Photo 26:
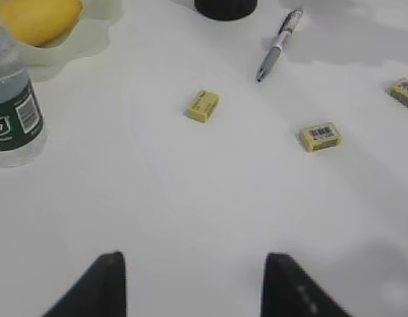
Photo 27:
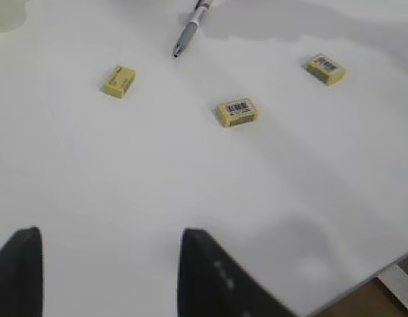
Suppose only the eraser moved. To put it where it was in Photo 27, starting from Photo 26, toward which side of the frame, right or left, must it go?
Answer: Left.
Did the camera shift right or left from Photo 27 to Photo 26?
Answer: Left.
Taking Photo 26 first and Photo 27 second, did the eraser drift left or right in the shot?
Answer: Left.
